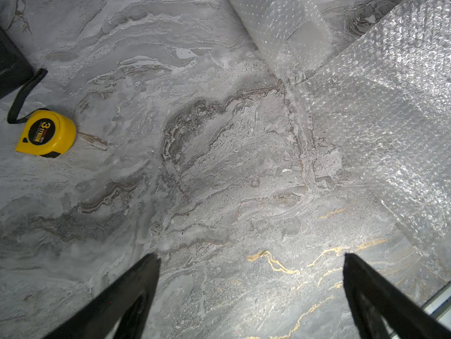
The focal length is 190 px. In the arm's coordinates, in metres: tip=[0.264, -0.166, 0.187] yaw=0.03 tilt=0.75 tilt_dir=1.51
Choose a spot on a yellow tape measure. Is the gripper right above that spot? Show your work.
Yellow tape measure: at (47, 138)
Spot straight below the gripper: (243, 236)
Error right in the picture ~ -0.262 m
Error up in the picture ~ 0.118 m
Picture right, in the arm's axes = (cos(yaw), sin(yaw)) = (cos(0.03), sin(0.03)) = (1.000, 0.030)
Picture up, in the arm's axes = (-sin(yaw), cos(yaw)) = (-0.030, 1.000)
Move = error right * picture right + error up * picture up = -0.262 * (1.000, 0.030) + 0.118 * (-0.030, 1.000) = (-0.266, 0.110) m
Target = tip + move = (0.264, -0.166) + (-0.266, 0.110) = (-0.002, -0.056) m
Length of the move = sqrt((-0.266)**2 + 0.110**2) = 0.288 m
Lined up (within 0.02 m)? 0.288 >= 0.02, so no
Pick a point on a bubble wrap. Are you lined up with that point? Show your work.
Bubble wrap: at (420, 98)
Spot straight below the gripper: (243, 236)
Error right in the picture ~ 0.295 m
Error up in the picture ~ 0.200 m
Picture right, in the arm's axes = (cos(yaw), sin(yaw)) = (cos(0.03), sin(0.03)) = (1.000, 0.030)
Picture up, in the arm's axes = (-sin(yaw), cos(yaw)) = (-0.030, 1.000)
Move = error right * picture right + error up * picture up = 0.295 * (1.000, 0.030) + 0.200 * (-0.030, 1.000) = (0.289, 0.209) m
Target = tip + move = (0.264, -0.166) + (0.289, 0.209) = (0.553, 0.043) m
Length of the move = sqrt(0.289**2 + 0.209**2) = 0.357 m
Lined up (within 0.02 m)? 0.357 >= 0.02, so no
